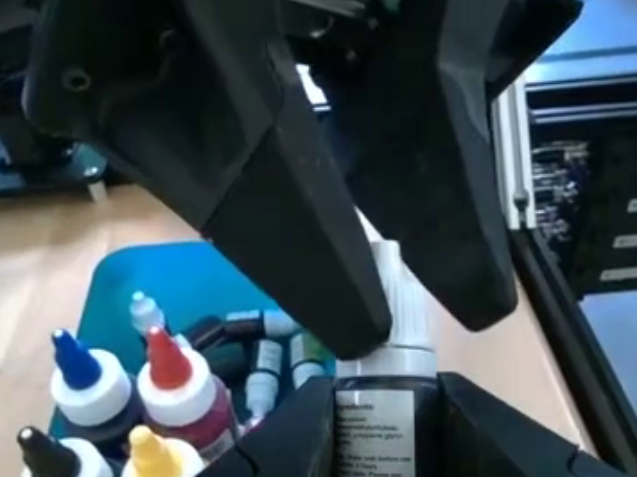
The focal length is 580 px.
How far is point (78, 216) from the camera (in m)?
0.457
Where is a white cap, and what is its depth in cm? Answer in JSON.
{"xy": [404, 355], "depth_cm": 10.0}
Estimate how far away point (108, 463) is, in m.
0.212
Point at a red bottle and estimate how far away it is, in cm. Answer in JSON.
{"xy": [185, 397], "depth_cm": 21.1}
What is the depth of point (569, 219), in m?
0.545
